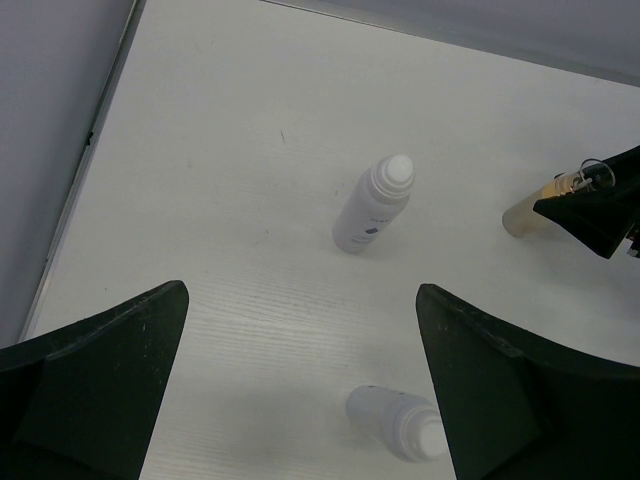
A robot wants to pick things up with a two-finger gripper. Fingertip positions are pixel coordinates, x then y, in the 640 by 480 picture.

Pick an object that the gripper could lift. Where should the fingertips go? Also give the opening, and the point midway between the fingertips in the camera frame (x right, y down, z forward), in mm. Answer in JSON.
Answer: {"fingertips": [[381, 153], [388, 230]], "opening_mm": 65, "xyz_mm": [53, -43, 303]}

